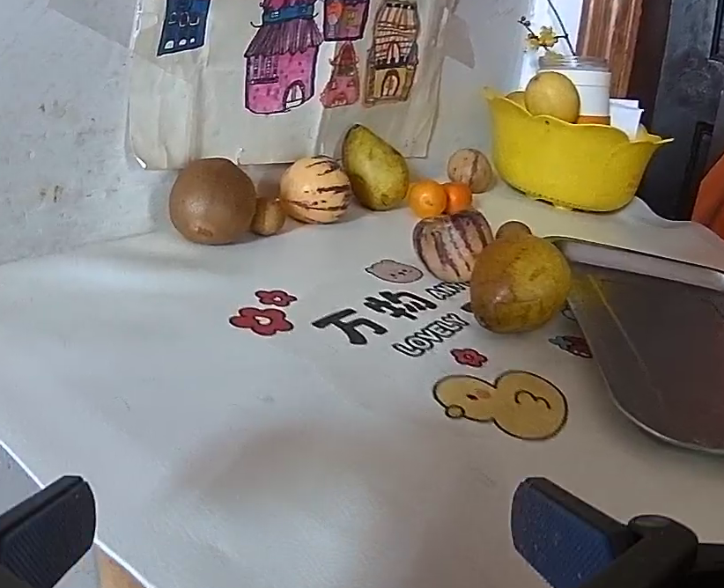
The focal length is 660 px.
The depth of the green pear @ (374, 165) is 52.7 centimeters.
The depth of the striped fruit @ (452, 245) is 39.4 centimeters.
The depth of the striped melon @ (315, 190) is 46.1 centimeters.
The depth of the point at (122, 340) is 28.1 centimeters.
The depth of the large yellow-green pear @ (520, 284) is 33.6 centimeters.
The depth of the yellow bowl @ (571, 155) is 62.0 centimeters.
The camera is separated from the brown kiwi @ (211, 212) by 39.1 centimeters.
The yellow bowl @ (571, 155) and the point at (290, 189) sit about 31.0 centimeters from each other.
